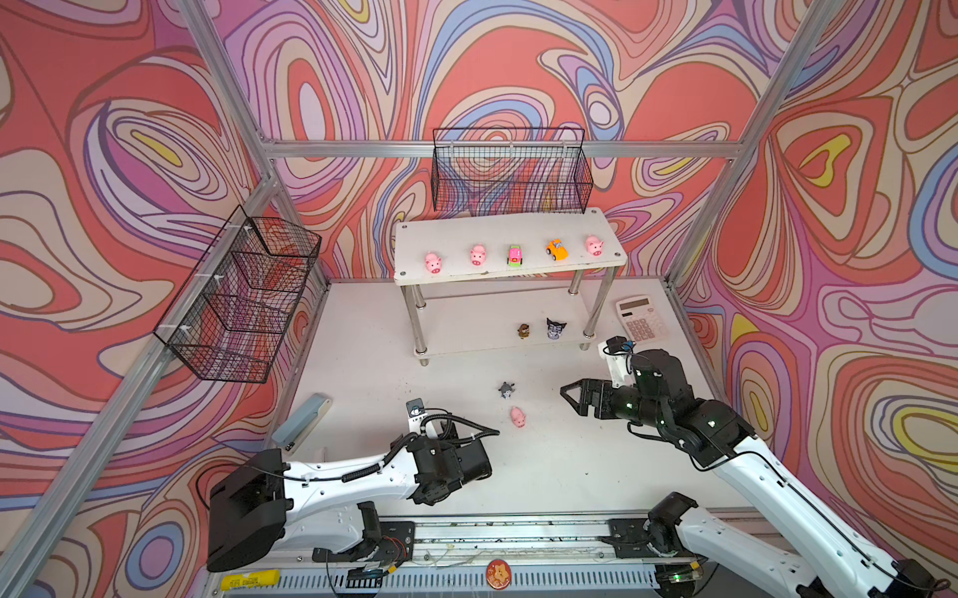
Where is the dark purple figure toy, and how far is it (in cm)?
(555, 328), 95.9 cm
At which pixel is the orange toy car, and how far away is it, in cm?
(554, 249), 77.7 cm
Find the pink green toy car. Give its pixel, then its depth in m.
(514, 259), 0.749 m
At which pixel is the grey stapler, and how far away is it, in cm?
(299, 426), 85.6 cm
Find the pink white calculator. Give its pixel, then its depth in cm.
(640, 319), 110.4 cm
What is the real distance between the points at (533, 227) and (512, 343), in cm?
31.4
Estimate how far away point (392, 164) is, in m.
0.966
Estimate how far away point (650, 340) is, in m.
1.071
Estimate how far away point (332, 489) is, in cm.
45.9
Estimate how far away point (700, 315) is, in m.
1.128
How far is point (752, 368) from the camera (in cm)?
91.4
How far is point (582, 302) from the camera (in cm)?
108.7
